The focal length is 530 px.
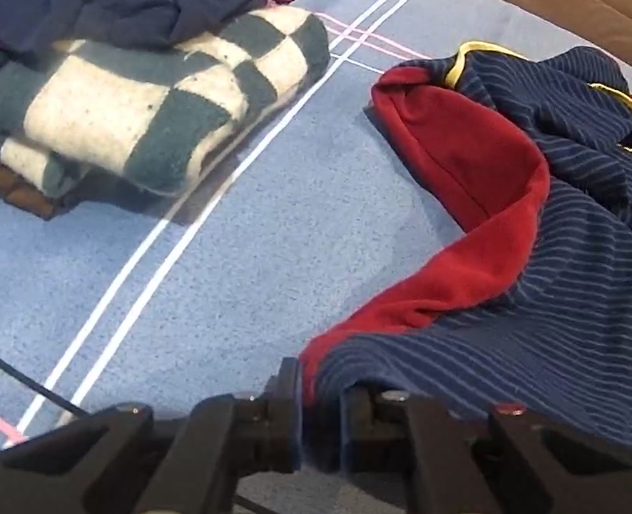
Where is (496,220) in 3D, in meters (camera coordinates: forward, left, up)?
(0.219, -0.078, 0.016)

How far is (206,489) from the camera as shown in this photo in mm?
67

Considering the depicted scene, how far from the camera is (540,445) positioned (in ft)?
0.26

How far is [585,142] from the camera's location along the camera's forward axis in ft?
0.96

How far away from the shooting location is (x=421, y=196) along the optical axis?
0.28 meters

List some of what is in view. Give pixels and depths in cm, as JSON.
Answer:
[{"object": "striped navy-and-red shirt", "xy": [595, 243], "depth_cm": 24.7}]

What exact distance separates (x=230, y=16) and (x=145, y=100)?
0.11m

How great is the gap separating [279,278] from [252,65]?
0.400ft

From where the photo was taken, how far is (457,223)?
10.94 inches

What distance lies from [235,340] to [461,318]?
91 millimetres

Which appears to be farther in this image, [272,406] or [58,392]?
[58,392]

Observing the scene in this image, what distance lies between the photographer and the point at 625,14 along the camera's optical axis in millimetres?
903

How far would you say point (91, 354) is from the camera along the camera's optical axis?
193 mm

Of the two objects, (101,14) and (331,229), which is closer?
(101,14)

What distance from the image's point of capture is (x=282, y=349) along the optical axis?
0.21m

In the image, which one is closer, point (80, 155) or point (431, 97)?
point (80, 155)

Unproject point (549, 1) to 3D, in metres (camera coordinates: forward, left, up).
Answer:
(0.971, -0.509, 0.552)

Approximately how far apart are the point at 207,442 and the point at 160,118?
0.16m
